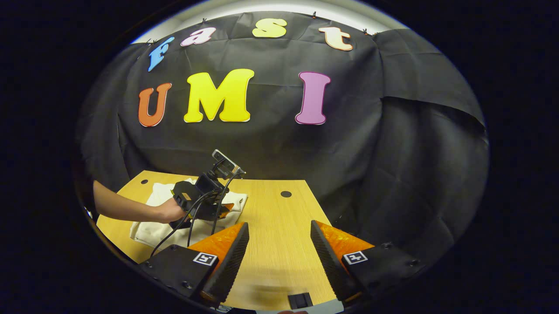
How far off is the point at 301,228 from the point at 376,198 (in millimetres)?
484

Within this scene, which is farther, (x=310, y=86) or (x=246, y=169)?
(x=246, y=169)

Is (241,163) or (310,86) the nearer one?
(310,86)

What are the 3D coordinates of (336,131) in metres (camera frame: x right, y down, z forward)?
(0.314, -0.183, 0.720)

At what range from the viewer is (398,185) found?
488 millimetres

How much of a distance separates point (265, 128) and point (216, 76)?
42.0 centimetres

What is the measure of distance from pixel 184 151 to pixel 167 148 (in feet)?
0.428

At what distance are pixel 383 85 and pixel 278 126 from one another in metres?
0.759

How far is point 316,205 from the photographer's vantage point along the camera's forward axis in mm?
618

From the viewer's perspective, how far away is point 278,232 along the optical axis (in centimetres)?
44.0

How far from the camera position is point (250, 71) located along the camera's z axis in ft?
1.795

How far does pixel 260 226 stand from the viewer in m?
0.460

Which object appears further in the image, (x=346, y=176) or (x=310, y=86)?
(x=346, y=176)

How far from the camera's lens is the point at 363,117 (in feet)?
2.248

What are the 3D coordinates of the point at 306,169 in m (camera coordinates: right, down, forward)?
(0.154, 0.061, 0.812)

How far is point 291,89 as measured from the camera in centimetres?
61.3

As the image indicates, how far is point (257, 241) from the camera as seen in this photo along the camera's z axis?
38.4 centimetres

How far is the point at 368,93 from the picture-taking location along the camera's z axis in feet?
2.055

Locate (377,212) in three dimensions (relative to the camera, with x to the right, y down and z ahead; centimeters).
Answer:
(54.0, 32.5, 58.2)

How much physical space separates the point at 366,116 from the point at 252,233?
2.897ft

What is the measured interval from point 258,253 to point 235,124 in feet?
2.095
